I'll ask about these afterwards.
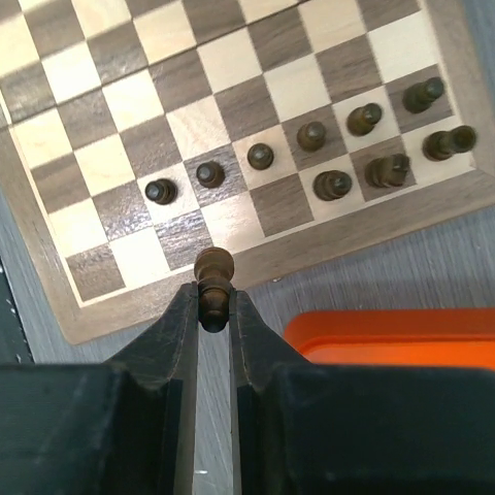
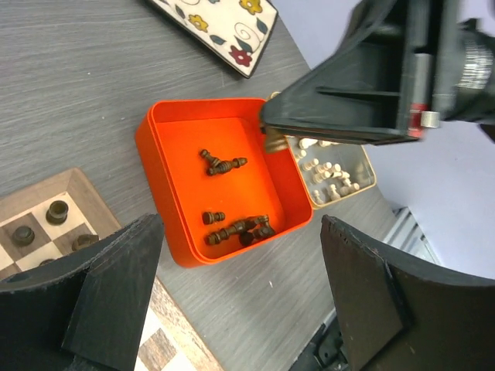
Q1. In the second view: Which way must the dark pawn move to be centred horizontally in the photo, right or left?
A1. Right

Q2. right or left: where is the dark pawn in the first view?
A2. Right

